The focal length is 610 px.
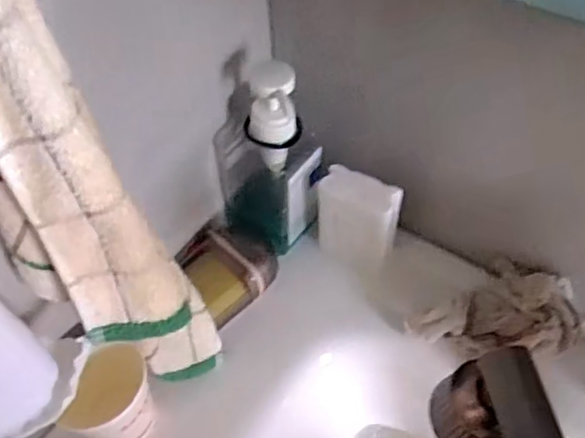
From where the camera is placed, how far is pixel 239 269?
527 mm

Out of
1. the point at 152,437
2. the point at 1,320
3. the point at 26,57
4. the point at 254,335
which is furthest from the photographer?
the point at 254,335

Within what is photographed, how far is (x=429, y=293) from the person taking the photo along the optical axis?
566 mm

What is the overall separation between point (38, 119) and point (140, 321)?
0.15 metres

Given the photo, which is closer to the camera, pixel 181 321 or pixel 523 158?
pixel 181 321

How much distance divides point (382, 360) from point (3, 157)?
0.41m

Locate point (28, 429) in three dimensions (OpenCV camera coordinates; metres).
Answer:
(-0.146, 0.116, 0.334)

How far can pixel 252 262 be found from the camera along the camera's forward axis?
0.55 metres

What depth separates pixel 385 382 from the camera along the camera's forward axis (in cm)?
58.1

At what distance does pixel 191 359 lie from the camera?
48.9 centimetres

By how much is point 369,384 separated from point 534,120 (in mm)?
293

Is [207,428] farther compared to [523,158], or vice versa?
[523,158]

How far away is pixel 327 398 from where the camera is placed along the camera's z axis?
22.53 inches

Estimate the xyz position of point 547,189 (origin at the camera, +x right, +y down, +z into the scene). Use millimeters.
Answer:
(239, -27, 567)

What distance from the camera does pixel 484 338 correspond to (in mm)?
519

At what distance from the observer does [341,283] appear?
1.930 ft

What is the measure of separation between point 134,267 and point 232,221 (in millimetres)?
239

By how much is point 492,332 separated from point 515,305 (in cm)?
3.1

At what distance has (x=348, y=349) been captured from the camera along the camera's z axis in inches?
23.00

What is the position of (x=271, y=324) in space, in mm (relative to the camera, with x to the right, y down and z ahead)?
(-20, 99, 569)

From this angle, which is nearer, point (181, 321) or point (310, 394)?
point (181, 321)

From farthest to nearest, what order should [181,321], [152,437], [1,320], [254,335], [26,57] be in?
[254,335] → [152,437] → [181,321] → [1,320] → [26,57]

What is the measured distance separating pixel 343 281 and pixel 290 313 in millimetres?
60
